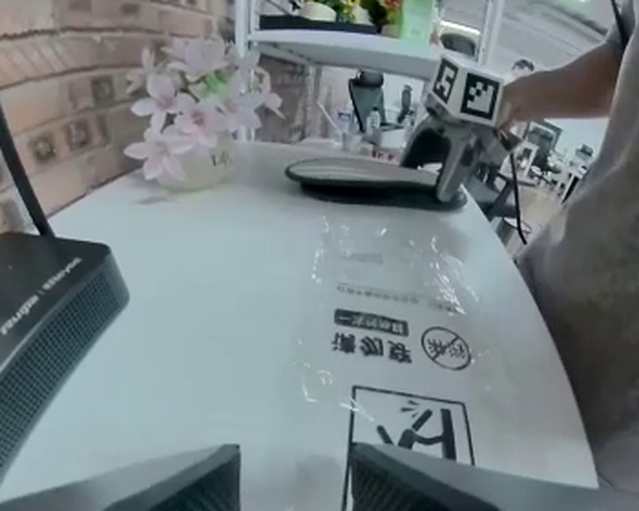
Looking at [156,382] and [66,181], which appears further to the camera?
[66,181]

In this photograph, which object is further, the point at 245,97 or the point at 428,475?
the point at 245,97

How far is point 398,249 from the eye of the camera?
292 mm

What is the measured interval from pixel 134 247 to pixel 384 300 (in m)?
0.245

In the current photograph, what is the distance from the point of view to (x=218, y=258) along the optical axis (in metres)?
0.241

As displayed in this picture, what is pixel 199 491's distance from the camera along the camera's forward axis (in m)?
0.064

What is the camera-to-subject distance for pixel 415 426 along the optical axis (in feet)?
0.437

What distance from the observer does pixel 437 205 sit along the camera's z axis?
1.387 feet

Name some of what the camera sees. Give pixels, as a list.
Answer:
- clear plastic bag [398, 322]

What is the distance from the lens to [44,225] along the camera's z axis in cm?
18.6

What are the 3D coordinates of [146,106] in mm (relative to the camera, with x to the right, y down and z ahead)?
(-201, -188, 285)

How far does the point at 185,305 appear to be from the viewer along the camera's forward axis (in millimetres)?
189

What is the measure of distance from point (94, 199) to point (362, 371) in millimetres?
431

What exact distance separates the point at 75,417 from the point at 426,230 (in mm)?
381

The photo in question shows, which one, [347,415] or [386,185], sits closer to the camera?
[347,415]

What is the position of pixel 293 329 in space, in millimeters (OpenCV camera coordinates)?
(-18, 51, 183)

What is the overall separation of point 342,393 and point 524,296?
233 mm

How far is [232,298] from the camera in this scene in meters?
0.201
